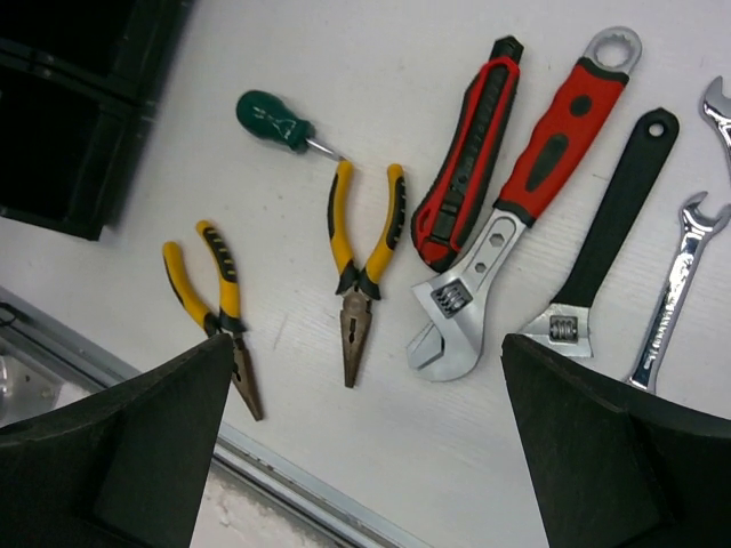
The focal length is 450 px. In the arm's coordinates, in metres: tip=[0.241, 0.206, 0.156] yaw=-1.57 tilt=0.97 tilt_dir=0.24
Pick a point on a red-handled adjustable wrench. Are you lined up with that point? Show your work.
Red-handled adjustable wrench: at (446, 351)
Going straight down, the gripper lands at: (444, 332)
Gap right in the image ≈ 0.000 m
Gap up in the image ≈ -0.013 m
Image right, in the arm's axes = (cos(yaw), sin(yaw)) = (cos(-1.57), sin(-1.57)) = (0.001, -1.000)
Image up, in the arm's axes = (-sin(yaw), cos(yaw)) = (1.000, 0.001)
Move = gap right × image right + gap up × image up = 0.000 × (0.001, -1.000) + (-0.013) × (1.000, 0.001) = (-0.013, 0.000) m
Target = tip + move = (0.241, 0.206) + (-0.013, 0.000) = (0.228, 0.206) m
Distance to move = √((-0.013)² + 0.000²) = 0.013 m
Lined up (within 0.02 m)? 0.013 < 0.02, so yes
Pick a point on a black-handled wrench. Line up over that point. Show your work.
Black-handled wrench: at (560, 328)
Going straight down, the gripper lands at: (444, 332)
Gap right in the image ≈ 0.071 m
Gap up in the image ≈ 0.002 m
Image right, in the arm's axes = (cos(yaw), sin(yaw)) = (cos(-1.57), sin(-1.57)) = (0.001, -1.000)
Image up, in the arm's axes = (-sin(yaw), cos(yaw)) = (1.000, 0.001)
Move = gap right × image right + gap up × image up = 0.071 × (0.001, -1.000) + 0.002 × (1.000, 0.001) = (0.002, -0.071) m
Target = tip + move = (0.241, 0.206) + (0.002, -0.071) = (0.243, 0.135) m
Distance to move = √(0.002² + (-0.071)²) = 0.071 m
Lined up already (within 0.02 m)? 0.071 ≥ 0.02, so no
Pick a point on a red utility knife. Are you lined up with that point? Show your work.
Red utility knife: at (442, 222)
Going straight down, the gripper lands at: (444, 332)
Gap right in the image ≈ 0.002 m
Gap up in the image ≈ 0.072 m
Image right, in the arm's axes = (cos(yaw), sin(yaw)) = (cos(-1.57), sin(-1.57)) = (0.001, -1.000)
Image up, in the arm's axes = (-sin(yaw), cos(yaw)) = (1.000, 0.001)
Move = gap right × image right + gap up × image up = 0.002 × (0.001, -1.000) + 0.072 × (1.000, 0.001) = (0.072, -0.002) m
Target = tip + move = (0.241, 0.206) + (0.072, -0.002) = (0.313, 0.204) m
Distance to move = √(0.072² + (-0.002)²) = 0.072 m
Lined up (within 0.02 m)? 0.072 ≥ 0.02, so no
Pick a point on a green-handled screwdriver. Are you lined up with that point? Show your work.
Green-handled screwdriver: at (265, 117)
Going straight down, the gripper lands at: (444, 332)
Gap right in the image ≈ -0.124 m
Gap up in the image ≈ 0.157 m
Image right, in the arm's axes = (cos(yaw), sin(yaw)) = (cos(-1.57), sin(-1.57)) = (0.001, -1.000)
Image up, in the arm's axes = (-sin(yaw), cos(yaw)) = (1.000, 0.001)
Move = gap right × image right + gap up × image up = -0.124 × (0.001, -1.000) + 0.157 × (1.000, 0.001) = (0.157, 0.124) m
Target = tip + move = (0.241, 0.206) + (0.157, 0.124) = (0.398, 0.330) m
Distance to move = √(0.157² + 0.124²) = 0.200 m
Lined up (within 0.02 m)? 0.200 ≥ 0.02, so no
